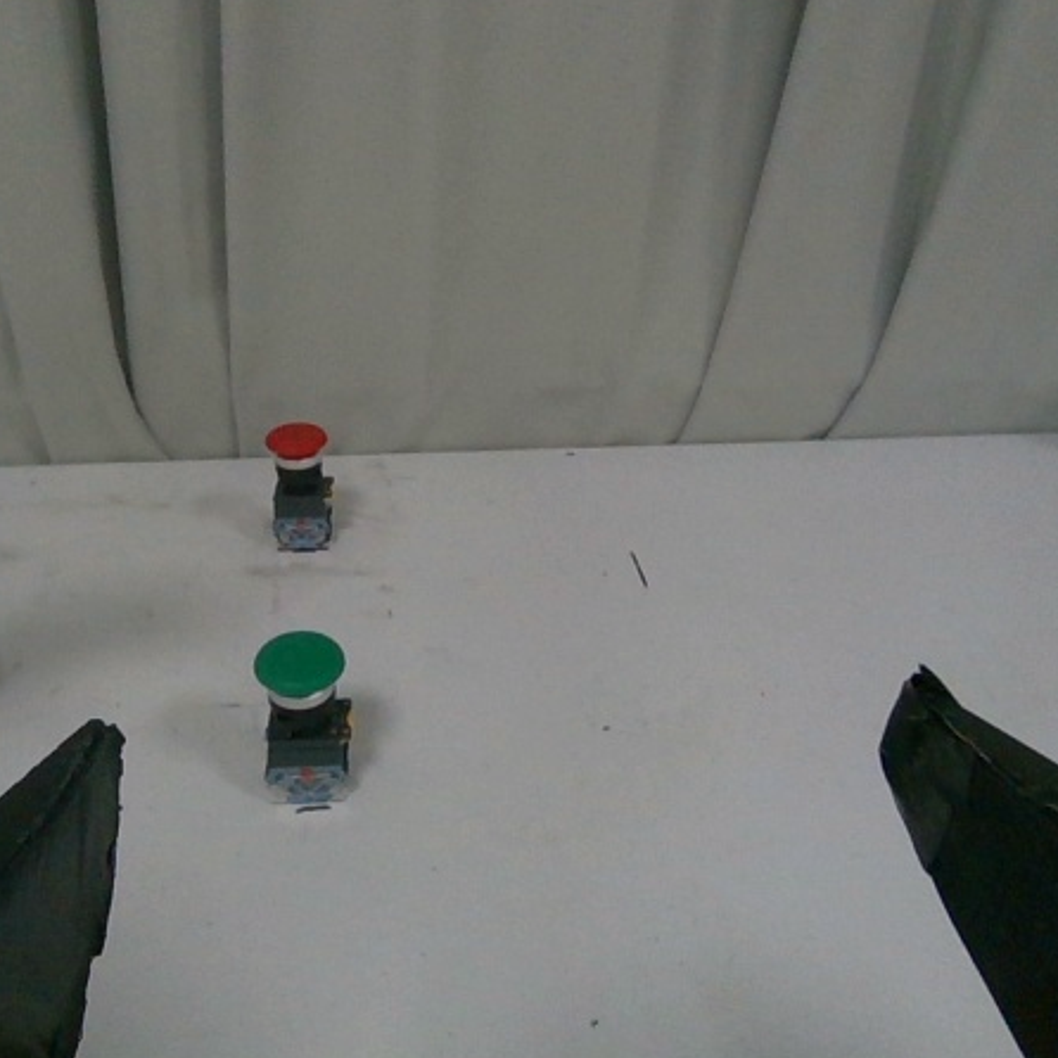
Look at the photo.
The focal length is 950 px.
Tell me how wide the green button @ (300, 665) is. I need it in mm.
Something like 37 millimetres.

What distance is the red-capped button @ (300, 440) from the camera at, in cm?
It's about 58.3 centimetres away.

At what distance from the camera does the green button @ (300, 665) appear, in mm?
Its depth is about 400 millimetres.

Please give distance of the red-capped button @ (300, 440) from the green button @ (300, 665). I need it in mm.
Around 214 millimetres, point to point.

